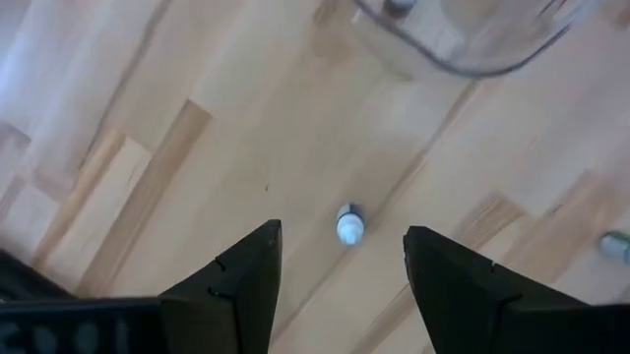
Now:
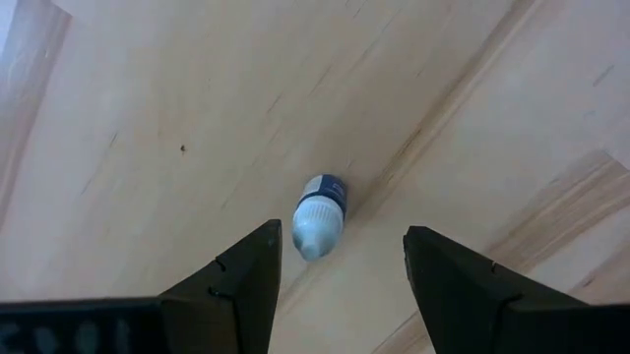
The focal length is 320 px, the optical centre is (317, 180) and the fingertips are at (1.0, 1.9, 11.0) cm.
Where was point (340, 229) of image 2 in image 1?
[363, 231]
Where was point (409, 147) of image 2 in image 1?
[398, 188]
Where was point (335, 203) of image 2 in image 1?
[359, 217]
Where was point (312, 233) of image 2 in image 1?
[352, 230]
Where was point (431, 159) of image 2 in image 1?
[410, 195]
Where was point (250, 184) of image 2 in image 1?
[306, 208]
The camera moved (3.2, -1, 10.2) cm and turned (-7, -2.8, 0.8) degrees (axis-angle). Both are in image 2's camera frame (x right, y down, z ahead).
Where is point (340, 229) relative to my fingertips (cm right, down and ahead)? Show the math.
Same point in image 1: (363, 231)
Lens distortion: small
Corrected for the turn = (363, 231) rotated by (7, 2.8, -0.8) degrees = (379, 191)
Parallax in x = 379 - 340 = 39 px
Pixels from centre = 379 - 317 = 62 px
Depth = (focal length × move right - pixels from centre × move ahead) / parallax = (320 × 3.2 - 62 × 10.2) / 39 = (1024 - 632.4) / 39 = 391.6 / 39 = 10.0 cm
Right of the camera = (x - centre x) × depth / focal length = (340 - 317) × 10.0 / 320 = 0.7 cm
Down from the camera = (y - centre y) × depth / focal length = (229 - 180) × 10.0 / 320 = 1.5 cm
Offset = (right, down, depth) - fingertips = (0.7, 1.5, 10.0) - (1.0, 1.9, 11.0) = (-0.3, -0.4, -1.0) cm
Between the fingers? yes
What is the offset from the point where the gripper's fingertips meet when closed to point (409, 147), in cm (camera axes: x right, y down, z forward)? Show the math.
Same point in image 1: (398, 188)
Lens distortion: small
Corrected for the turn = (398, 188) rotated by (7, 2.8, -0.8) degrees = (415, 147)
Parallax in x = 415 - 409 = 6 px, too small to triangulate
Depth by eye ≈ 12.7 cm
Right of the camera = (x - centre x) × depth / focal length = (409 - 317) × 12.7 / 320 = 3.7 cm
Down from the camera = (y - centre y) × depth / focal length = (147 - 180) × 12.7 / 320 = -1.3 cm
Offset = (right, down, depth) - fingertips = (3.7, -1.3, 12.7) - (1.0, 1.9, 11.0) = (2.7, -3.2, 1.7) cm
Between the fingers? no
